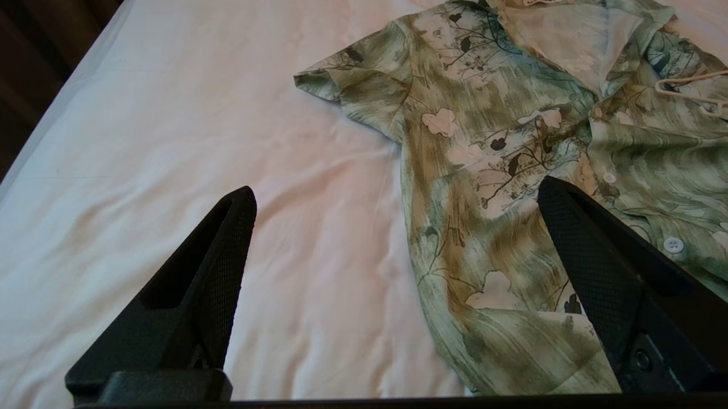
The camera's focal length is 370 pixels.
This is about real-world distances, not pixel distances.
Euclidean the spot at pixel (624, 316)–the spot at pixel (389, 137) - 31.7 cm
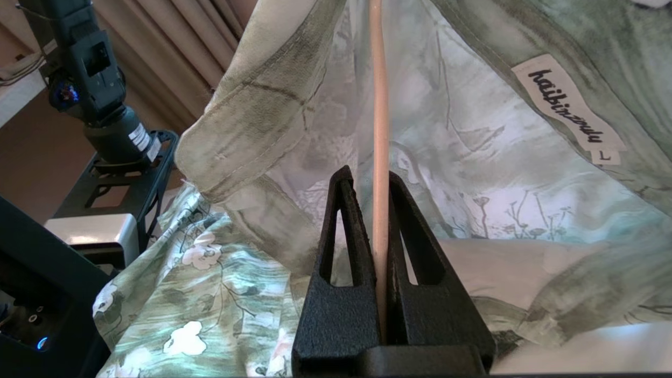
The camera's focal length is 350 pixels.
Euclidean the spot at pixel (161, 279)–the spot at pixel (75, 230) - 21.8 cm
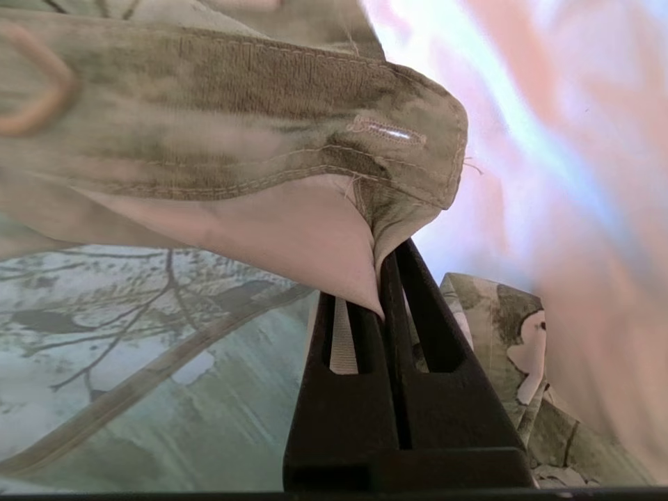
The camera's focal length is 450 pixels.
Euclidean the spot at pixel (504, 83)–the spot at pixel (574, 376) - 13.5 cm
